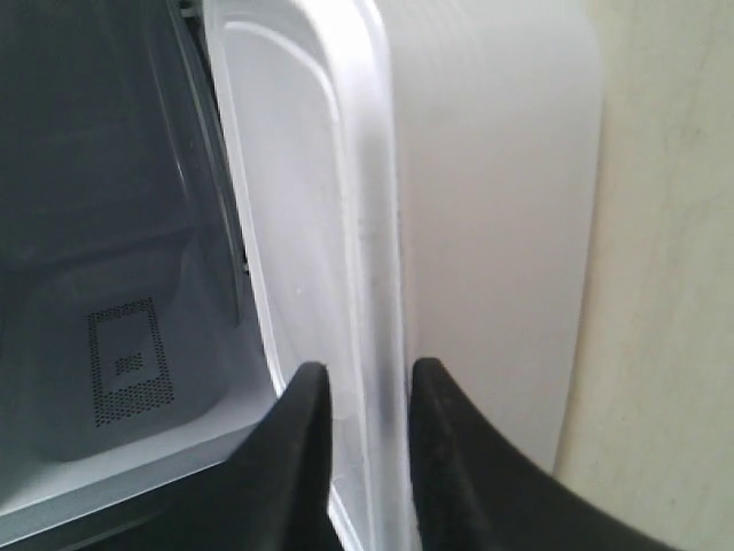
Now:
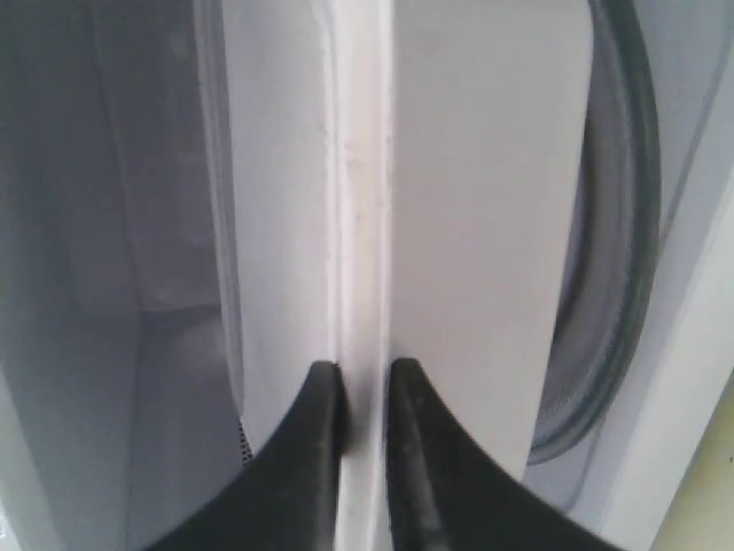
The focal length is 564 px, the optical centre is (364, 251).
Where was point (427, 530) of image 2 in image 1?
on the gripper
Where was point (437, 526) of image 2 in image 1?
on the gripper
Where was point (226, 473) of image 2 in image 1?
[80, 373]
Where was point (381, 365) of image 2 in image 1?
moved
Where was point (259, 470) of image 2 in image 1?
on the gripper
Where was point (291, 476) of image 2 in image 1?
on the gripper
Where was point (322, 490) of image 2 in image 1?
on the gripper
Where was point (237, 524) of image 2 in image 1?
on the gripper
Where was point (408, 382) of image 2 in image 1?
on the gripper
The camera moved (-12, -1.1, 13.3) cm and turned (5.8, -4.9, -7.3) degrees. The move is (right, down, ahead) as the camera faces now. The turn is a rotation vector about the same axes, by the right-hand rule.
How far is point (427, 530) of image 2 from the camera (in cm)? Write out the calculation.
In image 1: it moves with the camera, so can't triangulate
Depth ≈ 6.8 cm
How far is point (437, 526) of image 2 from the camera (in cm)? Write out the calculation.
In image 1: it moves with the camera, so can't triangulate
Depth ≈ 6.4 cm
